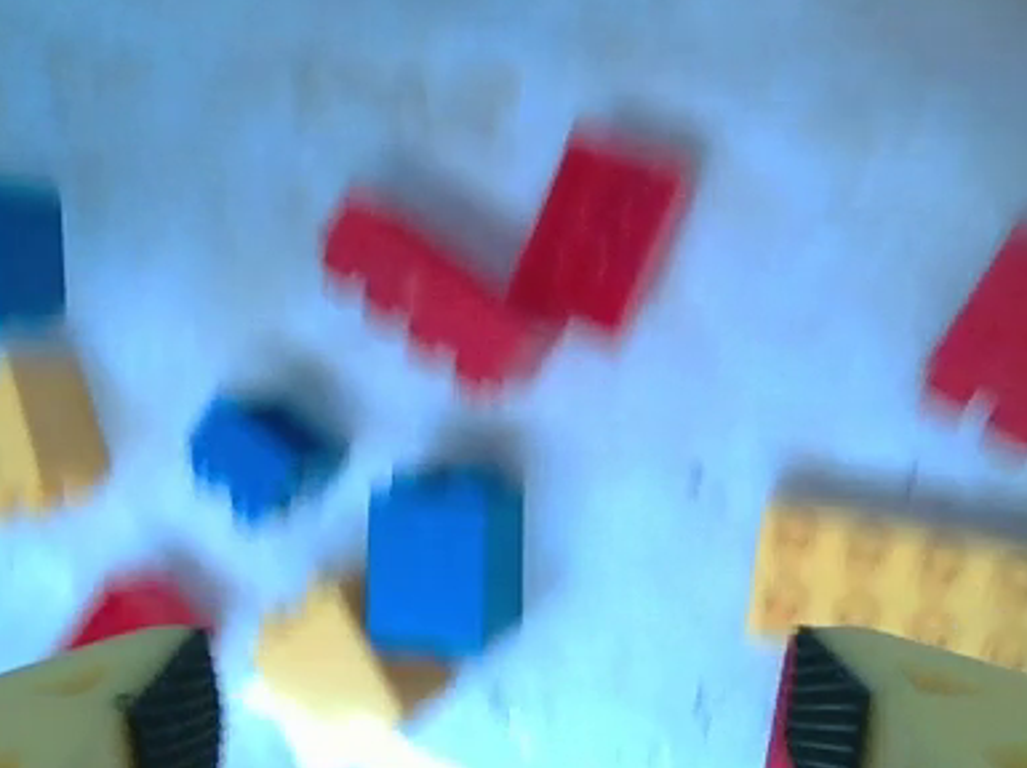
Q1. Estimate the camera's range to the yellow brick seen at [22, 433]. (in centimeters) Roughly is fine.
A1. About 31 cm.

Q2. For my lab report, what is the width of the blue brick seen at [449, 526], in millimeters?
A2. 40 mm, roughly.

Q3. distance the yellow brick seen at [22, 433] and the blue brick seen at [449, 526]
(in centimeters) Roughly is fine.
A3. ~14 cm

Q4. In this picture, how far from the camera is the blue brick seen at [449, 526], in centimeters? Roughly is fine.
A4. It's 26 cm away.

